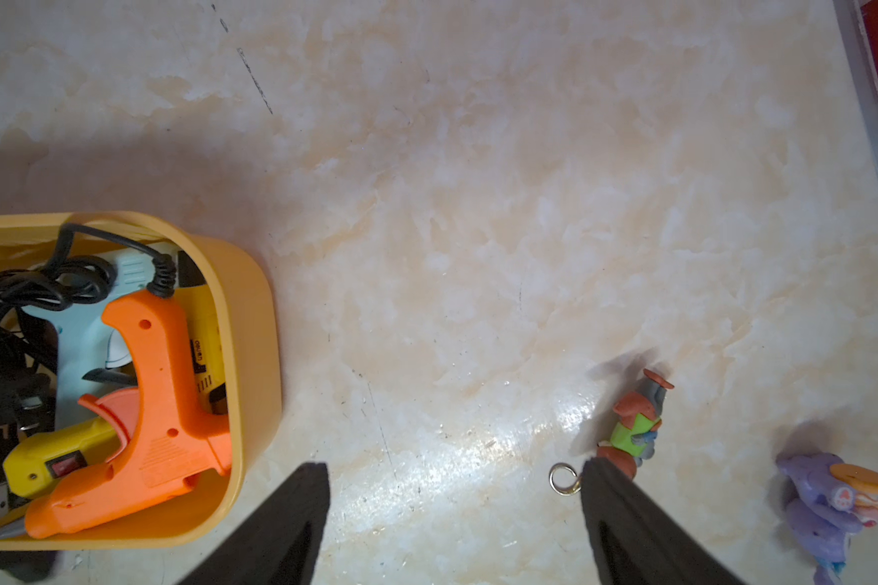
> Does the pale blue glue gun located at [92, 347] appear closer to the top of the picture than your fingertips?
Yes.
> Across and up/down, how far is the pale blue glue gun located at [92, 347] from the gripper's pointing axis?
0.227 m left, then 0.033 m down.
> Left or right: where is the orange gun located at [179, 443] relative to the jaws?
Left.
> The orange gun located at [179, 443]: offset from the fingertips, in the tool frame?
0.149 m left, then 0.061 m down, then 0.067 m forward.
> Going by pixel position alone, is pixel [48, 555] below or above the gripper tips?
Below.
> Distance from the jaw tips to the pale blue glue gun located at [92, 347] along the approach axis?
Approx. 0.111 m.
